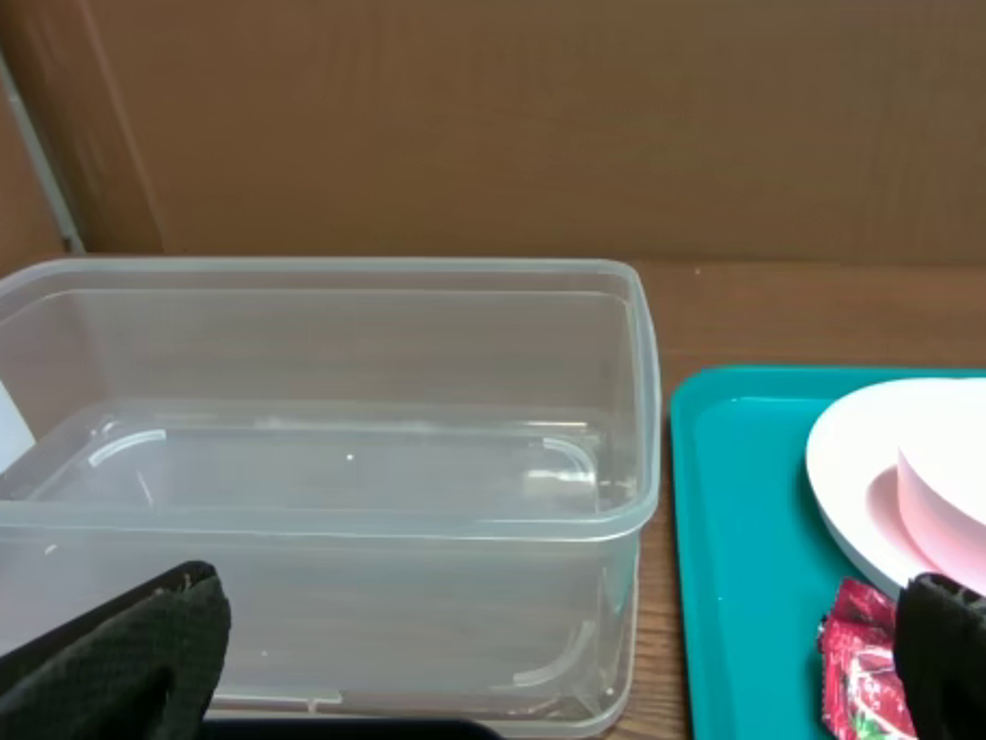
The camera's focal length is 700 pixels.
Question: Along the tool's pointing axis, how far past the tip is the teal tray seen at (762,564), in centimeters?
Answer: 16.9 cm.

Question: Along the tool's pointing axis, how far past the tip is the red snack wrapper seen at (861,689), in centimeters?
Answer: 9.7 cm.

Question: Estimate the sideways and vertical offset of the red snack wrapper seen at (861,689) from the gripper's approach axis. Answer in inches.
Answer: Right 4.1 in / down 5.6 in.

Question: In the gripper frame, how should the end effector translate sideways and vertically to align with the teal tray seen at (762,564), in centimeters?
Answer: Right 8.8 cm / down 14.9 cm.

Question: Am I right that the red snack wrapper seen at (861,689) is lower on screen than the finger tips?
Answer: Yes.

